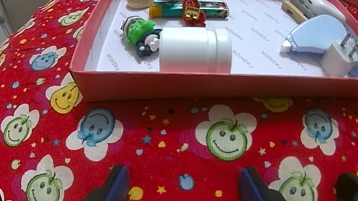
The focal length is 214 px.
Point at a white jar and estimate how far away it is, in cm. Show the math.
Pixel: (196, 50)
Edges: (159, 49), (232, 50)
Size in pixels = √((232 − 159)² + (50 − 49)²) = 73 px
Actual size ≈ 4.3 cm
Distance = focal length × actual size ÷ size in pixels = 214 × 4.3 ÷ 73 = 12.6 cm
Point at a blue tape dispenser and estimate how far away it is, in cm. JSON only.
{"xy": [314, 40], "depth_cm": 16.1}
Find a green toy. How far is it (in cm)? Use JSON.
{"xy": [139, 31], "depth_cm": 16.1}
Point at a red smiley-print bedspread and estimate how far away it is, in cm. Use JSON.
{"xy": [157, 141], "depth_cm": 13.1}
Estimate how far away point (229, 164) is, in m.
0.123
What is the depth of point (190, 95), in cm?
13.8
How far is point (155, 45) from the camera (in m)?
0.161
